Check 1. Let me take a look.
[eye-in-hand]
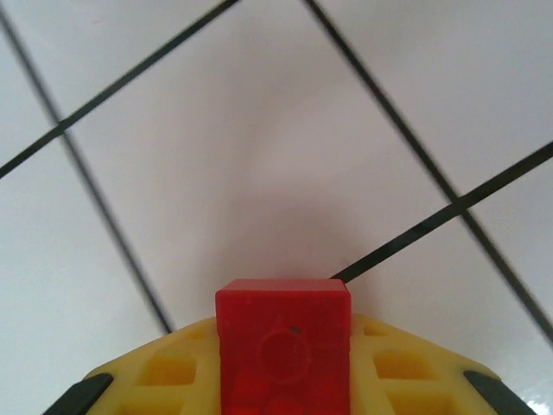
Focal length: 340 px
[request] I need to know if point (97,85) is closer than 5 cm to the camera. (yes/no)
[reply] no
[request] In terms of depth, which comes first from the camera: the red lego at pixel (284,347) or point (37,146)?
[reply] the red lego at pixel (284,347)
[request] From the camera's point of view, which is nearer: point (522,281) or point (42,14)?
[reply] point (522,281)
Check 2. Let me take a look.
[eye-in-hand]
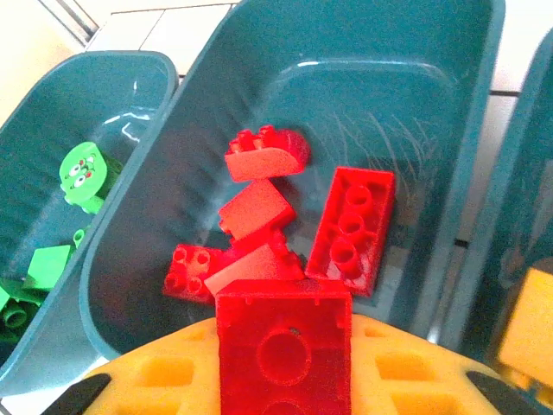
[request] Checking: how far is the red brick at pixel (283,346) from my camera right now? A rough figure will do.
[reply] around 7 cm
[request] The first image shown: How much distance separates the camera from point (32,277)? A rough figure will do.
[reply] around 13 cm
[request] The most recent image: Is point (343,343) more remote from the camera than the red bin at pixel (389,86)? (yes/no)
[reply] no
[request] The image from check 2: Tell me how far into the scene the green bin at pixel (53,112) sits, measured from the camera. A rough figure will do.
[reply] around 29 cm
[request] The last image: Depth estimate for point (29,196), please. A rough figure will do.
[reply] around 29 cm
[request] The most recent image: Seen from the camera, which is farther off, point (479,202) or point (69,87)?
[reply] point (69,87)
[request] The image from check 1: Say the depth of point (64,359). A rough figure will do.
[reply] around 12 cm
